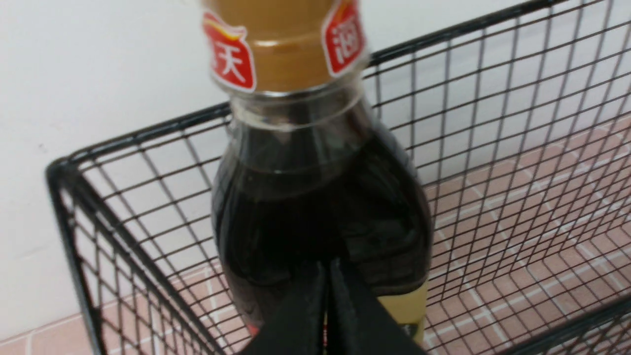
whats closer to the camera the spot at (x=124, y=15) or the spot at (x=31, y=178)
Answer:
The spot at (x=124, y=15).
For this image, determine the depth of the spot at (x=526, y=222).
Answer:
About 37.5 cm.
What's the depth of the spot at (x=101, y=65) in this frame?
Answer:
About 21.9 cm.
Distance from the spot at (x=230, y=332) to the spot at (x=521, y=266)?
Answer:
About 23.0 cm.
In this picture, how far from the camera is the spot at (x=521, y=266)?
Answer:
About 34.7 cm.
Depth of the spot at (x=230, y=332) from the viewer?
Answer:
About 33.9 cm.
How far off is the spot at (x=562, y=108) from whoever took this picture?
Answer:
About 43.4 cm.
